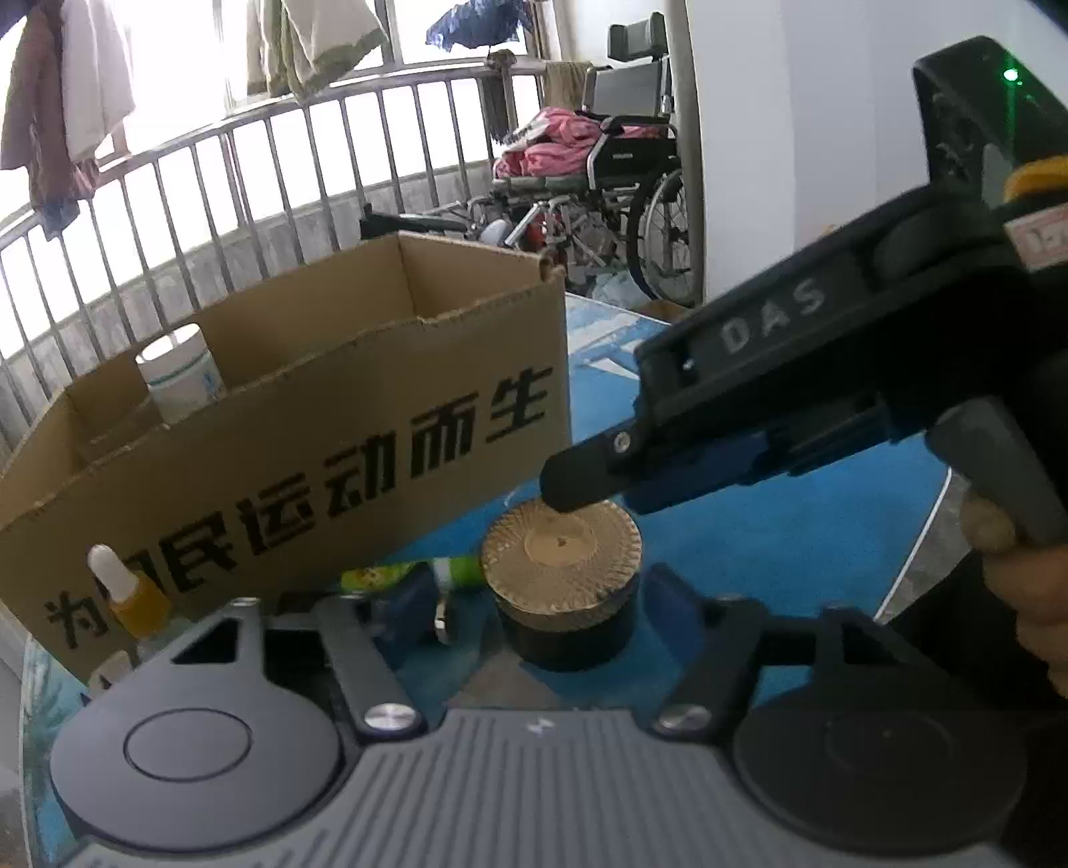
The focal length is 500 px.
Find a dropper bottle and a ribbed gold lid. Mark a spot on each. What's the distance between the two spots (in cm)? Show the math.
Dropper bottle: at (139, 604), depth ≈ 12.4 cm
Ribbed gold lid: at (558, 573), depth ≈ 16.3 cm
Gap across the image ≈ 14.4 cm
Depth gap = 16.3 - 12.4 = 3.9 cm
Straight-line distance = sqrt(gap across the image^2 + depth gap^2) = sqrt(14.4^2 + 3.9^2) = 14.9 cm
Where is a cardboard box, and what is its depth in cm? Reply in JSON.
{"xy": [394, 378], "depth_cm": 19.2}
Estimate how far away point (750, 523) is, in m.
0.231
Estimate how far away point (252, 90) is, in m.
1.193
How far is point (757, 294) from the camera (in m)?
0.076
